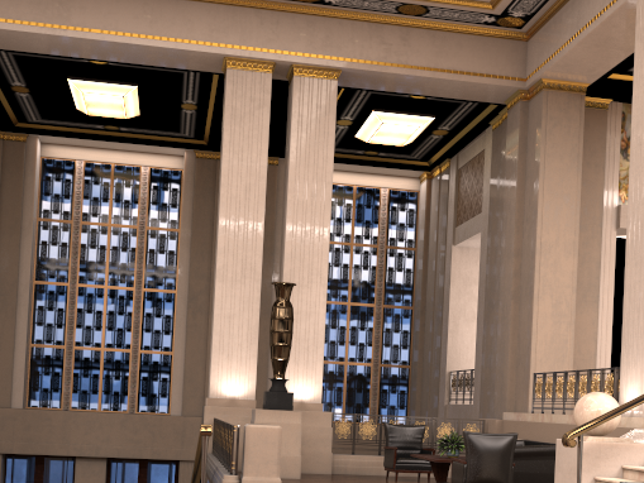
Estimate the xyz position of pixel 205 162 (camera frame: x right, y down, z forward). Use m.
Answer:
(-2.46, -1.65, 24.42)

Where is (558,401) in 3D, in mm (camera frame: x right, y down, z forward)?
(3392, 2279, 15679)

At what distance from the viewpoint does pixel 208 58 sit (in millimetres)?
17981

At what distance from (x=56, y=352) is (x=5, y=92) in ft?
18.6

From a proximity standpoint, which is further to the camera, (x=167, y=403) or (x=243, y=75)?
(x=167, y=403)

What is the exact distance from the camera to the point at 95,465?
2304 cm

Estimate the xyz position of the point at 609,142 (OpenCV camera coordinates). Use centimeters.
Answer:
(478, -165, 1859)

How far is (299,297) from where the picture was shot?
57.4 feet

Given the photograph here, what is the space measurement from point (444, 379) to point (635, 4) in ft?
33.2

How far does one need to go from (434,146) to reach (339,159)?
236cm

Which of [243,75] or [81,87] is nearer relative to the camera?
[243,75]

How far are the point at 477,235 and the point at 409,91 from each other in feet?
12.2

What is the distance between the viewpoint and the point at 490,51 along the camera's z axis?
18.3 metres

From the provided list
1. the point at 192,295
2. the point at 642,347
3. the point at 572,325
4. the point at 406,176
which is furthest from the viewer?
the point at 406,176

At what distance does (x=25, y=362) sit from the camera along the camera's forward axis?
2349 centimetres

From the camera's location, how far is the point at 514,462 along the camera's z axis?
45.2 feet

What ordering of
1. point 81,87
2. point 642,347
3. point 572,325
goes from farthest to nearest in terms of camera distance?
point 81,87 → point 572,325 → point 642,347

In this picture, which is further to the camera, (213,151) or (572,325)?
(213,151)

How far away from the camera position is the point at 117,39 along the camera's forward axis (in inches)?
688

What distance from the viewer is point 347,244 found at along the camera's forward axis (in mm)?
25212

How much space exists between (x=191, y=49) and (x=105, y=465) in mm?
9635

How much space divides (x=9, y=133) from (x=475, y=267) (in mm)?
9959

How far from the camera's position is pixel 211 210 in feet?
79.7
